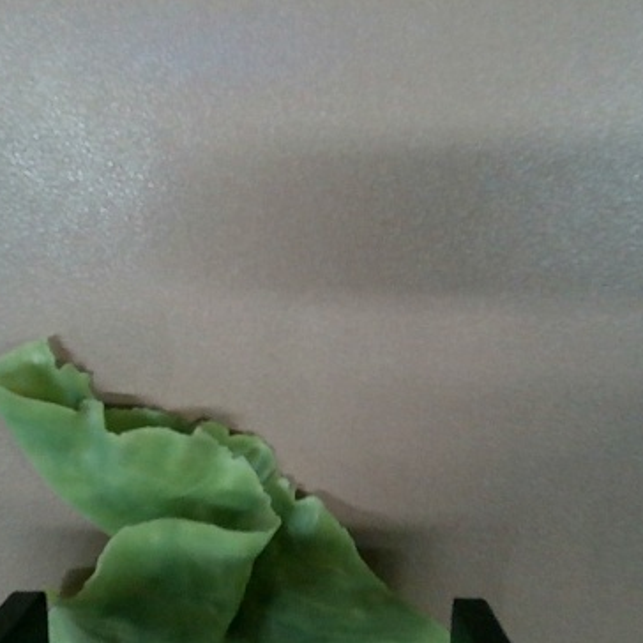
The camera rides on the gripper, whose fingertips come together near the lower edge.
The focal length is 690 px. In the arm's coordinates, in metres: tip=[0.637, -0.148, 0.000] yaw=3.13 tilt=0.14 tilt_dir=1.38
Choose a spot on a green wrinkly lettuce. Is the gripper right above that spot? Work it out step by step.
Green wrinkly lettuce: pixel (235, 629)
Spot straight below the gripper: (250, 630)
Offset right in the image ≈ -0.002 m
Offset up in the image ≈ 0.004 m
Image right, in the arm's axes = (cos(yaw), sin(yaw)) = (cos(3.13), sin(3.13)) = (-1.000, 0.012)
Image up, in the arm's axes = (-sin(yaw), cos(yaw)) = (-0.012, -1.000)
Move = offset right · image right + offset up · image up = -0.002 · (-1.000, 0.012) + 0.004 · (-0.012, -1.000) = (0.002, -0.004) m
Goal = tip + move = (0.637, -0.148) + (0.002, -0.004) = (0.639, -0.152) m
Length of the move = √(0.002² + (-0.004)²) = 0.004 m
Lined up (within 0.02 m)? 0.004 < 0.02, so yes
